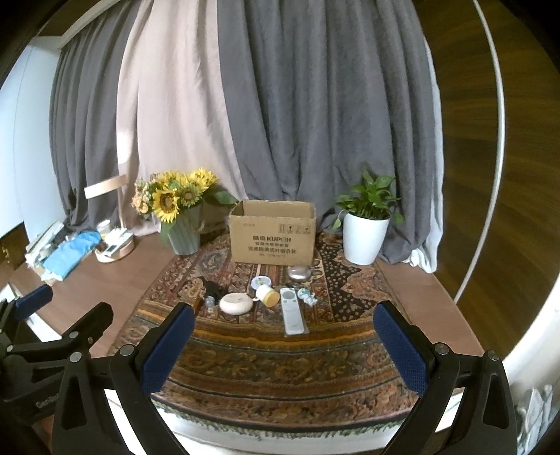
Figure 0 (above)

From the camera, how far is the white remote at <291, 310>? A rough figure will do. 44 cm from the camera.
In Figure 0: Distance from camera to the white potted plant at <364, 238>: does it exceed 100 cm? nope
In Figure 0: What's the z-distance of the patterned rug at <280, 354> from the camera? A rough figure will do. Around 35 cm.
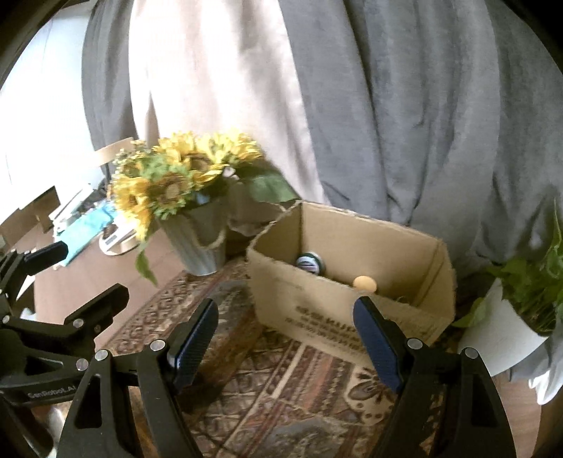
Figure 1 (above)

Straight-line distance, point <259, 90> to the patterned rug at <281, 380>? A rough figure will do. The distance is about 44 cm.
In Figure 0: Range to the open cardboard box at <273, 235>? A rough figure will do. 57 cm.
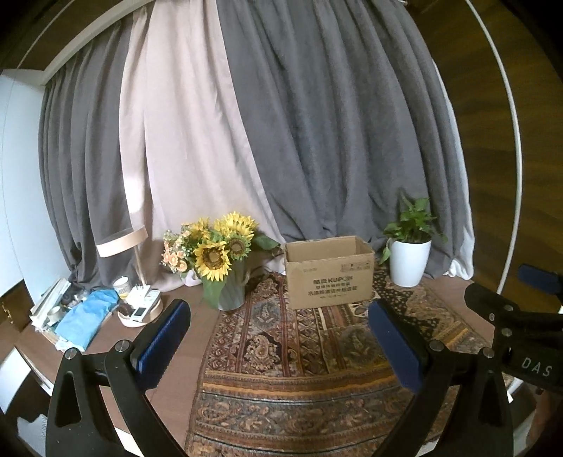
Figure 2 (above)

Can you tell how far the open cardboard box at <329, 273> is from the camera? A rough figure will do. About 52 cm from the camera.
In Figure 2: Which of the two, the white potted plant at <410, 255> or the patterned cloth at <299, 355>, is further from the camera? The farther one is the white potted plant.
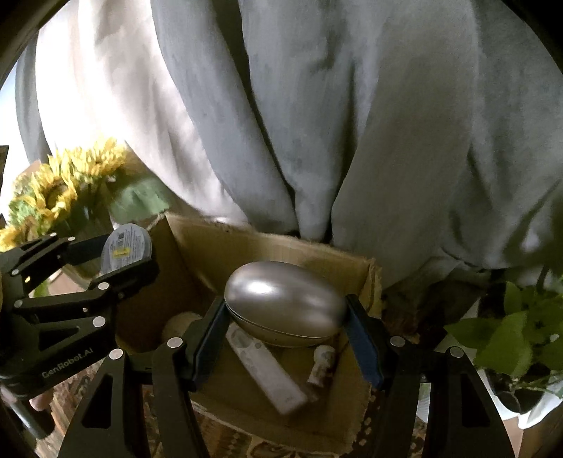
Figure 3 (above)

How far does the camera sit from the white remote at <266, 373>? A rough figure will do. Approximately 21 cm.
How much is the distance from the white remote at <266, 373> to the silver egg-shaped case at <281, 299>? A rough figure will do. Around 17 cm.
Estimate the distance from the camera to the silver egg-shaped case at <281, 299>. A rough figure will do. That's 9 cm.
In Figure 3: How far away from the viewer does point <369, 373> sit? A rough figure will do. I'd estimate 7 cm.
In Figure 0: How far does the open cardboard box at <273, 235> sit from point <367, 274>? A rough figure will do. The distance is about 29 cm.
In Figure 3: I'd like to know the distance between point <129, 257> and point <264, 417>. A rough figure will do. The distance is about 20 cm.
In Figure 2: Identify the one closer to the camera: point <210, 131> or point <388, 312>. The closer one is point <388, 312>.
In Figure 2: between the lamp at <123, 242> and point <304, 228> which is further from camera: point <304, 228>
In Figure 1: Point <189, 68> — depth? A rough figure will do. About 31 cm.
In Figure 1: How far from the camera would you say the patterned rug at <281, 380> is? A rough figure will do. Depth: 25 cm.
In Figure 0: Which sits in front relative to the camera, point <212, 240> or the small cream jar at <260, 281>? It's the small cream jar at <260, 281>.
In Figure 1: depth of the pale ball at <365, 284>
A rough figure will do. Its depth is about 33 cm.
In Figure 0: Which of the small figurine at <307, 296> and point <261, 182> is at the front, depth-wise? Closer: the small figurine at <307, 296>
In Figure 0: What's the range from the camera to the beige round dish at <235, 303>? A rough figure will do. It's roughly 42 cm from the lens.
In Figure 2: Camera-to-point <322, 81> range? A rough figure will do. Estimated at 53 cm.
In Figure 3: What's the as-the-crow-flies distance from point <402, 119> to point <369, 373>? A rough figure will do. My estimate is 13 cm.
